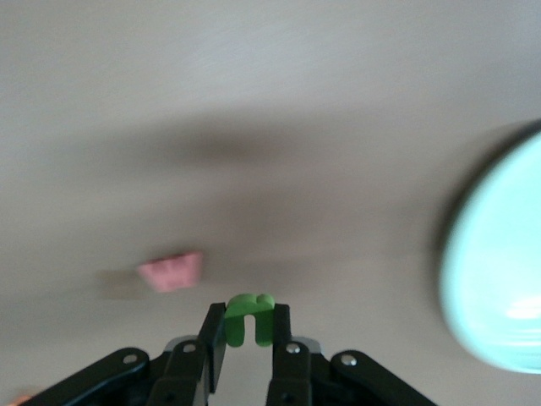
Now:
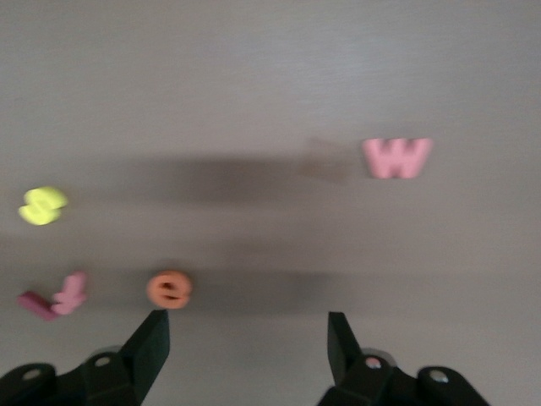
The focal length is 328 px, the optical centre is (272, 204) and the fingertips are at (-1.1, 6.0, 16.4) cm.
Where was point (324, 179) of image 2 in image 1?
[120, 298]
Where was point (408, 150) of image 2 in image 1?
[180, 264]
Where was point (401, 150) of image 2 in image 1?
[172, 266]
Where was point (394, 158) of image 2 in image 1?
[168, 273]
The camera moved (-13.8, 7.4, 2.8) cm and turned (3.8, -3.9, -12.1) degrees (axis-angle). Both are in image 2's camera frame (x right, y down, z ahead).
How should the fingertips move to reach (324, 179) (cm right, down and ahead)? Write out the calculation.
Match in image 1: (120, 298)
Lens distortion: small
With the camera's turn undone = (120, 298) rotated by (-3.8, 3.9, 12.1) degrees = (126, 287)
Shift in x = 126 - 324 = -198 px
Pixels from centre = 126 - 272 = -146 px
Depth = (focal length × move right - pixels from centre × move ahead) / shift = (328 × (-13.8) - (-146) × 2.8) / (-198) = (-4526.4 - (-408.8)) / (-198) = -4117.6 / (-198) = 20.8 cm
Right of the camera = (x - centre x) × depth / focal length = (324 - 272) × 20.8 / 328 = 3.3 cm
Down from the camera = (y - centre y) × depth / focal length = (179 - 204) × 20.8 / 328 = -1.6 cm
From the fingertips = (right, down, depth) - fingertips = (3.3, -1.6, 20.8) - (-1.1, 6.0, 16.4) = (4.4, -7.6, 4.4) cm
Between the fingers? no
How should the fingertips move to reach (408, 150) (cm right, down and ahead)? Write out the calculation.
Match in image 1: (180, 264)
Lens distortion: small
With the camera's turn undone = (180, 264) rotated by (-3.8, 3.9, 12.1) degrees = (190, 267)
Shift in x = 190 - 408 = -218 px
Pixels from centre = 190 - 272 = -82 px
Depth = (focal length × move right - pixels from centre × move ahead) / shift = (328 × (-13.8) - (-82) × 2.8) / (-218) = (-4526.4 - (-229.6)) / (-218) = -4296.8 / (-218) = 19.7 cm
Right of the camera = (x - centre x) × depth / focal length = (408 - 272) × 19.7 / 328 = 8.2 cm
Down from the camera = (y - centre y) × depth / focal length = (150 - 204) × 19.7 / 328 = -3.2 cm
From the fingertips = (right, down, depth) - fingertips = (8.2, -3.2, 19.7) - (-1.1, 6.0, 16.4) = (9.3, -9.2, 3.3) cm
Between the fingers? no
